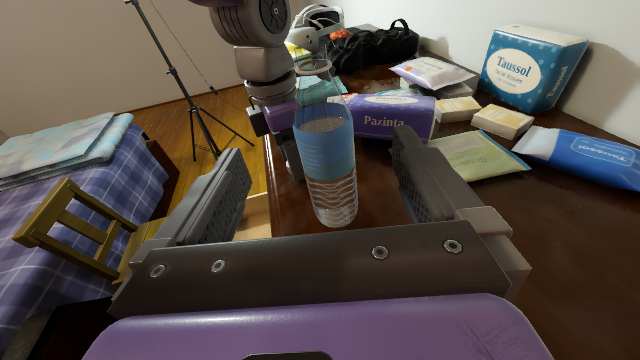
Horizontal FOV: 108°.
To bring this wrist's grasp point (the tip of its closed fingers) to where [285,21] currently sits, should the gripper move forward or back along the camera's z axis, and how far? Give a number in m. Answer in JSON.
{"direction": "forward", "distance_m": 0.116}

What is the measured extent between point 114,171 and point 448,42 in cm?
137.8

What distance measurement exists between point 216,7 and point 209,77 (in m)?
2.691

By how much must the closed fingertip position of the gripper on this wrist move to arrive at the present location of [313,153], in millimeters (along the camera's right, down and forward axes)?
(-5, -12, 85)

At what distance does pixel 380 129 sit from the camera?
16.10 inches

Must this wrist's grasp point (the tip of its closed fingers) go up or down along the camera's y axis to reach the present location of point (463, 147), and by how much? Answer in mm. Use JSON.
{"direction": "up", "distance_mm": 38}

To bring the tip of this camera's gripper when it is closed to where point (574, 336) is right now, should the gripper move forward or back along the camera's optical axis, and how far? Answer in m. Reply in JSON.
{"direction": "forward", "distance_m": 0.058}

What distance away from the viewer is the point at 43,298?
2.201 ft

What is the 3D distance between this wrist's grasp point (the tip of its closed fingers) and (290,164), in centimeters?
22.3

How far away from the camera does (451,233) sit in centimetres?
6.2

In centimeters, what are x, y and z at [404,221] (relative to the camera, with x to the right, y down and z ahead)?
(11.5, 5.6, 32.1)

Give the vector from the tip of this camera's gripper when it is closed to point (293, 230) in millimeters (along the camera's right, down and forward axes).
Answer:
(-36, 87, 185)

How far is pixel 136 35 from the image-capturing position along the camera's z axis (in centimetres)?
218.0

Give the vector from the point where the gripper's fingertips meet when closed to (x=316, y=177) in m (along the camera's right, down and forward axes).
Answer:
(-0.002, 0.012, 0.110)

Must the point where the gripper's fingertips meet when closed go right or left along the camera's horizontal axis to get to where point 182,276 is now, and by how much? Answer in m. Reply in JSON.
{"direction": "left", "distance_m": 0.035}

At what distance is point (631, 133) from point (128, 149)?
5.400 ft

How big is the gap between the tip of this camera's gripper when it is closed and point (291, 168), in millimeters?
228

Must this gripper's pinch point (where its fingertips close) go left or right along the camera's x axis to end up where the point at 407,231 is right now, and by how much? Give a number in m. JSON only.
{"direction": "right", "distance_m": 0.026}

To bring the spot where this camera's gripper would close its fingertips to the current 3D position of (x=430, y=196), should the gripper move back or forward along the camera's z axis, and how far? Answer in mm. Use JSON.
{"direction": "back", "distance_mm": 64}

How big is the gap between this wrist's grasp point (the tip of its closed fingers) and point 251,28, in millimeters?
182
